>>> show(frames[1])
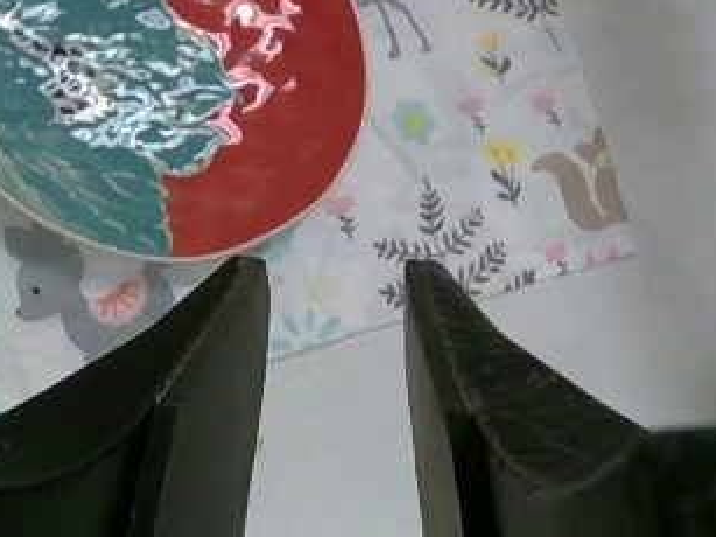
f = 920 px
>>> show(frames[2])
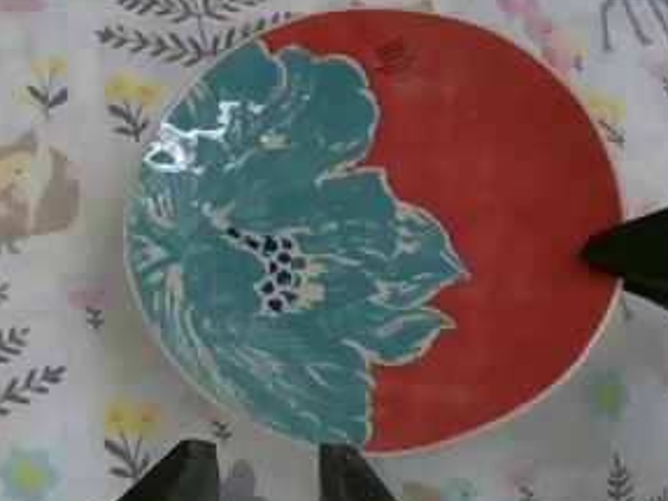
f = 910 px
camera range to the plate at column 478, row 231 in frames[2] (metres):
0.41
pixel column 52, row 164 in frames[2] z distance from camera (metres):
0.45
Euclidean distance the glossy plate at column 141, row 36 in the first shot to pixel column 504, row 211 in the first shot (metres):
0.22
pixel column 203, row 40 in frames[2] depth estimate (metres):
0.50
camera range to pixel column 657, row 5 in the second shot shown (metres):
0.60
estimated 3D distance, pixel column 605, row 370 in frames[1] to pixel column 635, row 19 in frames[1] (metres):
0.24
